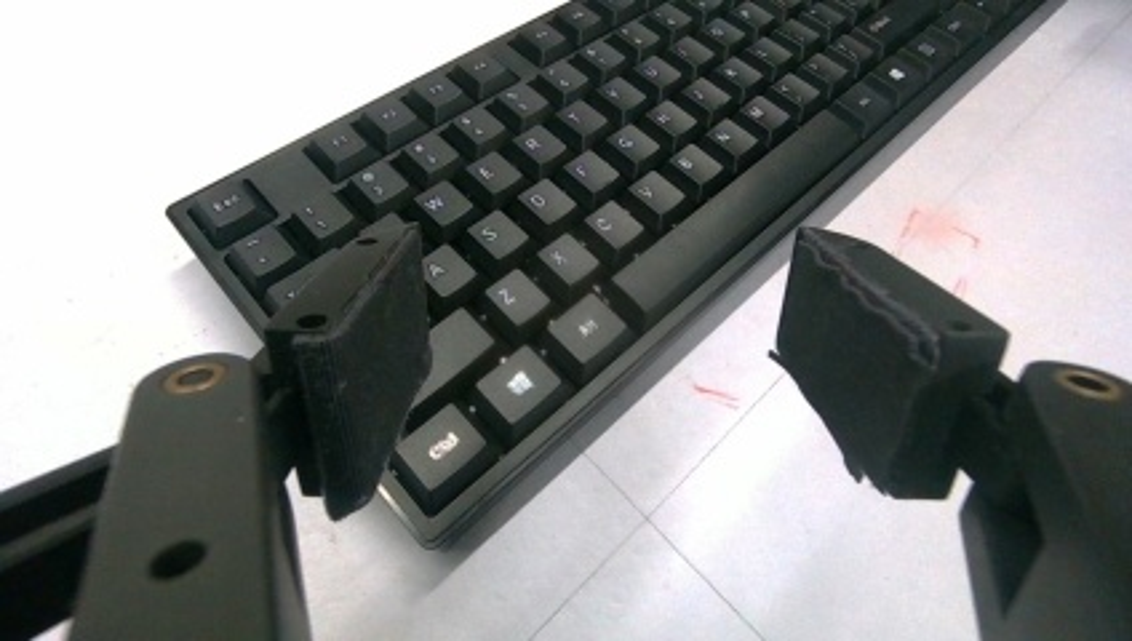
[request] How far should the jaws open to grab the space bar at (x=684, y=257) in inches?
[reply] 0.7 inches
[request] Estimate the distance between the camera and the space bar at (x=684, y=257).
A) 3.4 inches
B) 6.6 inches
[reply] B
